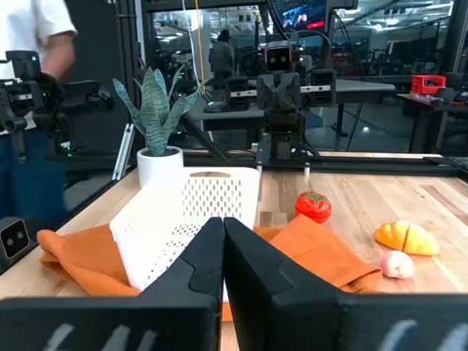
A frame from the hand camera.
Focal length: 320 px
1. Does moving the gripper forward 55 centimetres result in the fingertips passing the tomato at x=312, y=205? Answer in JSON.
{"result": true}
2. Answer up or down. In the frame, which way is the tomato at x=312, y=205 from the pink fruit at x=397, y=263? Answer in JSON.
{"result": "up"}
3. The tomato at x=312, y=205 is the destination. Which way should the pink fruit at x=397, y=263 be pushed: left or right? Answer in JSON.
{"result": "left"}
